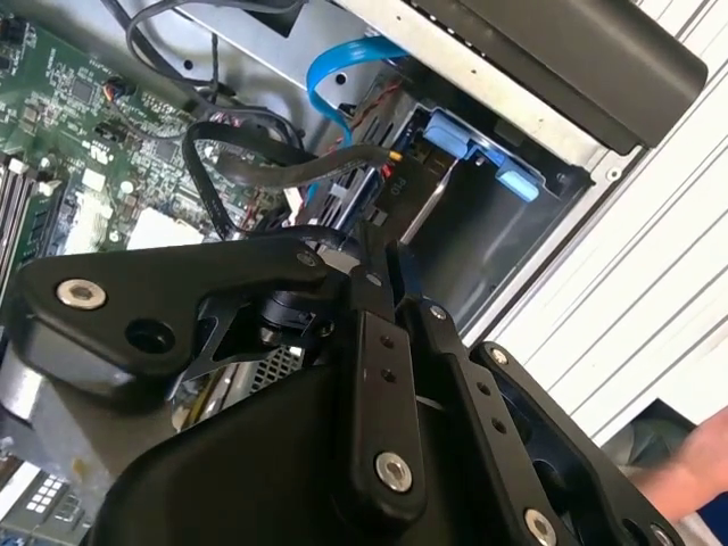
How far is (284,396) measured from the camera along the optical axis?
0.08 m

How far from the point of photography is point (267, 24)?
19.8 cm

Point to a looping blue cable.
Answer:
(340, 57)

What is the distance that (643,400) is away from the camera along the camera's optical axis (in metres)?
0.42

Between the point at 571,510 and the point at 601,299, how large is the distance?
1.048 ft

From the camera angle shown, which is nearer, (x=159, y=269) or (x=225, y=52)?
(x=159, y=269)

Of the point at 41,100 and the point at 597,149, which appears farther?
the point at 41,100

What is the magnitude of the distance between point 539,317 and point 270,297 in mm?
323

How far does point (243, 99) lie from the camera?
11.51 inches

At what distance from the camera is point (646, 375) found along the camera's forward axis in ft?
1.33

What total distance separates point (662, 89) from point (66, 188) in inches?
13.73

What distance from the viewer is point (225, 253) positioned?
99 mm

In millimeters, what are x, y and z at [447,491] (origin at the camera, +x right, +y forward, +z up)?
(14, 75, -37)

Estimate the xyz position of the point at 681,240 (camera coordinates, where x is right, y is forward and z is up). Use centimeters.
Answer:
(24.5, 34.1, 2.3)

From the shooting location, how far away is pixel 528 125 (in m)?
0.15

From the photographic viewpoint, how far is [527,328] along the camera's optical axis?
383 mm

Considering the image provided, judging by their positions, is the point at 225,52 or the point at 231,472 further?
the point at 225,52

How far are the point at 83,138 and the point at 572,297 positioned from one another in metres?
0.38
